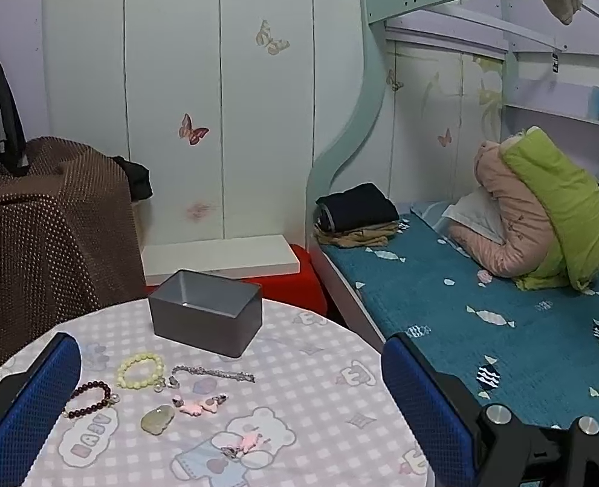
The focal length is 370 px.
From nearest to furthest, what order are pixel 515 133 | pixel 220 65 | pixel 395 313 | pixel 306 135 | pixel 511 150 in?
pixel 395 313
pixel 511 150
pixel 220 65
pixel 306 135
pixel 515 133

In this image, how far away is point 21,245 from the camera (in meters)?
0.721

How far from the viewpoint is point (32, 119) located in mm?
1163

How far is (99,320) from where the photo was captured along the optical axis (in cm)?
53.4

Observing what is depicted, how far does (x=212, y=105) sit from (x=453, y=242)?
1.182 meters

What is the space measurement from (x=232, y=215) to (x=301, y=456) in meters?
1.372

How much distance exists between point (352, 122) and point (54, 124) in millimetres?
1293

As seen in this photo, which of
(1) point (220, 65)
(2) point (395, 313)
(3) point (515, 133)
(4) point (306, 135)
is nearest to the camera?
(2) point (395, 313)

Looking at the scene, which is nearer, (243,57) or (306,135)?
(243,57)

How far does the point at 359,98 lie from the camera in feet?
5.094

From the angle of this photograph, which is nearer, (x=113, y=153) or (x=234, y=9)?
(x=234, y=9)

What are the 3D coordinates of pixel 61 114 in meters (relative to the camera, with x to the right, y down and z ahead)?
(-0.969, -0.544, 1.250)

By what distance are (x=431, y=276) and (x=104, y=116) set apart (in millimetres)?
1421

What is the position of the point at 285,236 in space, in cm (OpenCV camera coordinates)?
(-6.4, -3.1, 173.9)

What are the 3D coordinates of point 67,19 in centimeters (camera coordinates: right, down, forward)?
(-90.6, -93.1, 110.2)

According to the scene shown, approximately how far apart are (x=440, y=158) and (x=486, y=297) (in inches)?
33.94

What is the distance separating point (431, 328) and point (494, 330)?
20.7 centimetres

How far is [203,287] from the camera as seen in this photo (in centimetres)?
57.0

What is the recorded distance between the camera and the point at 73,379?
0.302 ft

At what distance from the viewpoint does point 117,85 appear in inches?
50.63

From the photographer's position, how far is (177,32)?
1.274 meters

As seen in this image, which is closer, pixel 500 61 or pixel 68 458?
pixel 68 458

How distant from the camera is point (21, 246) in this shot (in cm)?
72.2
